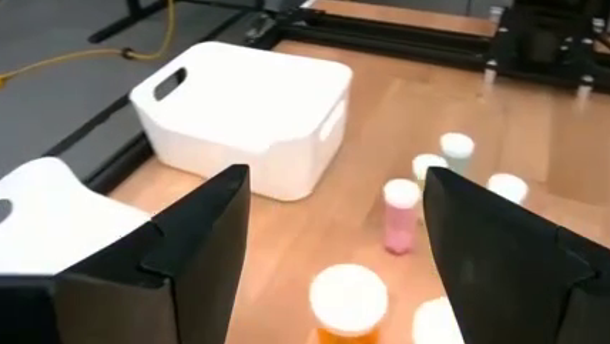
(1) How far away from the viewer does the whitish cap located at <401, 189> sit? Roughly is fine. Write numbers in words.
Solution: Three hundred fifty-eight millimetres
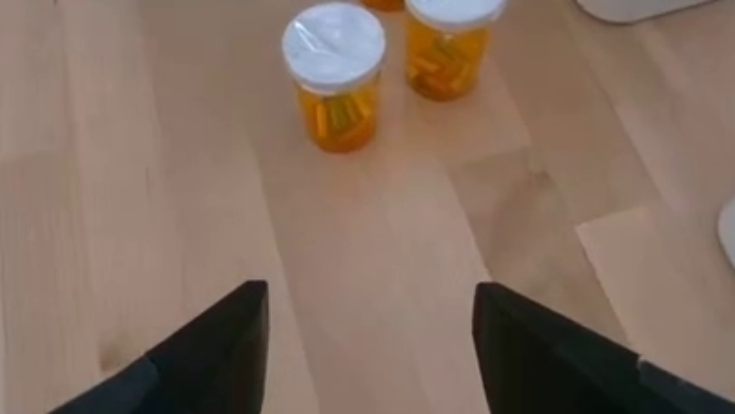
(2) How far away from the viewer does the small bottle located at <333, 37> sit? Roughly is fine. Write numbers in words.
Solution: Two hundred fifty-five millimetres
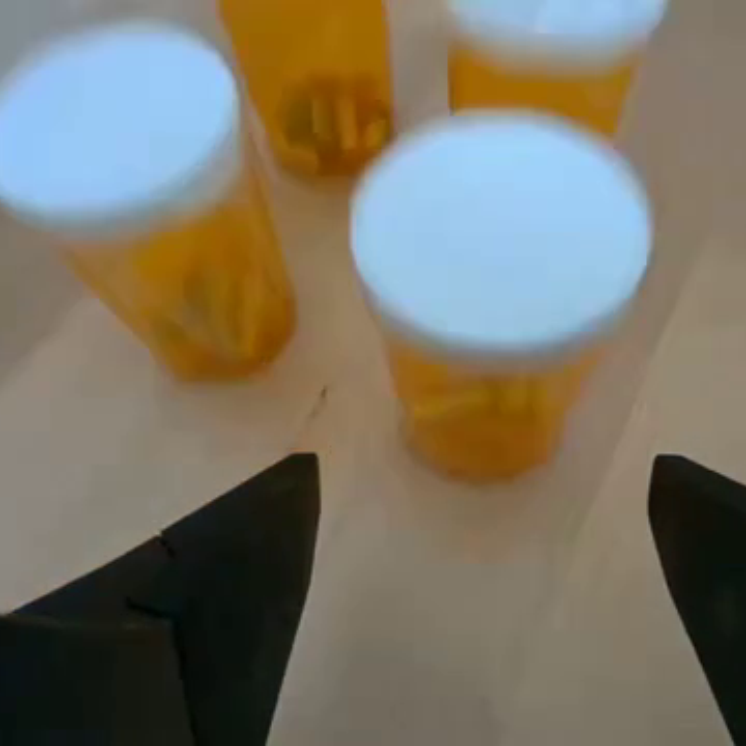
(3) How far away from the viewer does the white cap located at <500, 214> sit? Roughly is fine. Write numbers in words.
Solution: One hundred five millimetres
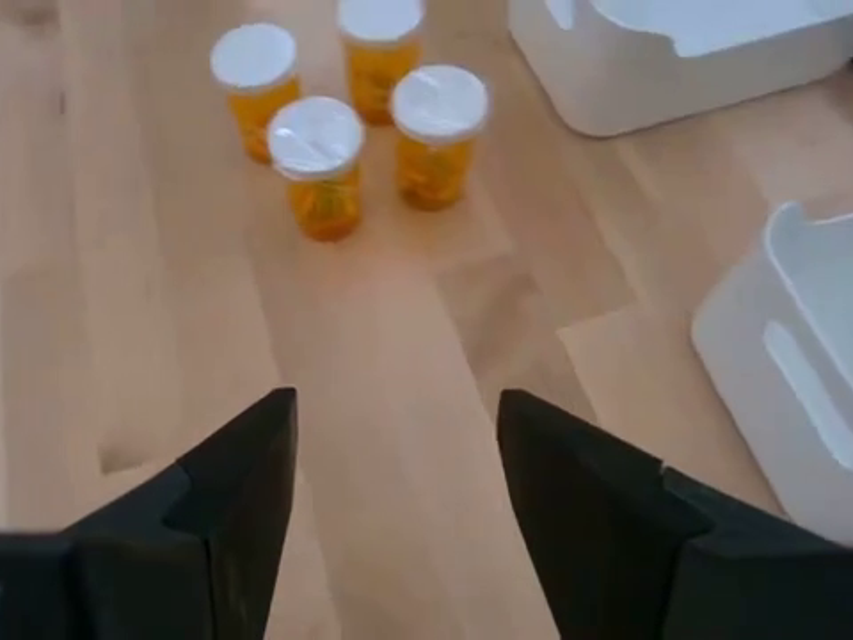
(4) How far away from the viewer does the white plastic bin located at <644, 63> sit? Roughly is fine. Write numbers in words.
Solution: Two hundred eighty-two millimetres
